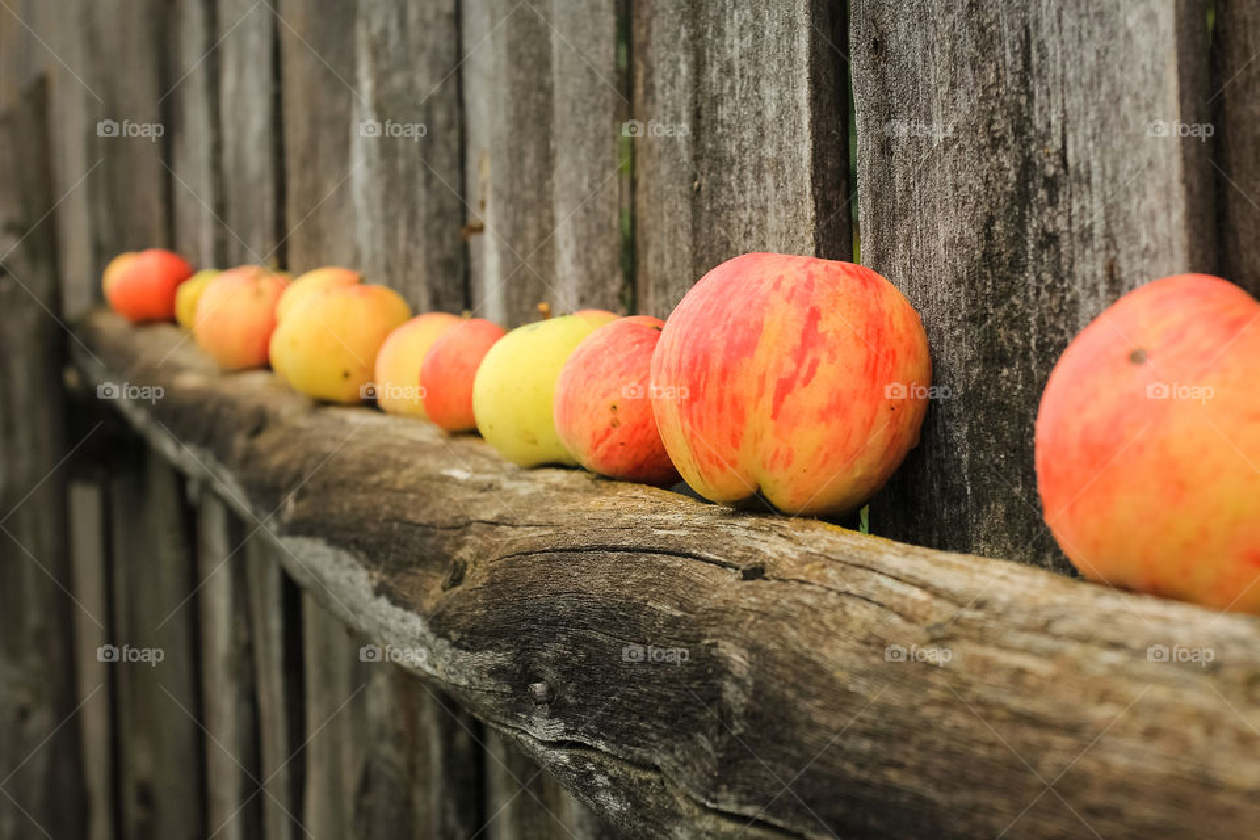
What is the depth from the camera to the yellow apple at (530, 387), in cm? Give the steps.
Edge pixels: (541, 320), (541, 466)
Real size parallel to the image plane: about 5.2 cm
Size in the image = 466 - 320 = 146 px
Focal length: about 1530 px
Distance from the camera = focal length * real size / size in the image = 1530 * 5.2 / 146 = 54.5 cm
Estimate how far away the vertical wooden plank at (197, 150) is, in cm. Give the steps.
Edge pixels: (190, 0), (199, 268)
Real size parallel to the image plane: about 18.2 cm
Size in the image = sqrt((199 - 190)^2 + (268 - 0)^2) = 268 px
Distance from the camera = focal length * real size / size in the image = 1530 * 18.2 / 268 = 103.9 cm
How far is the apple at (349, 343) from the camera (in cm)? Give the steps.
Edge pixels: (378, 284), (313, 399)
Real size parallel to the image plane: about 5.9 cm
Size in the image = sqrt((378 - 313)^2 + (399 - 284)^2) = 132 px
Distance from the camera = focal length * real size / size in the image = 1530 * 5.9 / 132 = 68.4 cm
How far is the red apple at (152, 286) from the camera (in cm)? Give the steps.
Edge pixels: (103, 274), (192, 274)
Real size parallel to the image plane: about 5.6 cm
Size in the image = 192 - 103 = 89 px
Distance from the camera = focal length * real size / size in the image = 1530 * 5.6 / 89 = 96.3 cm
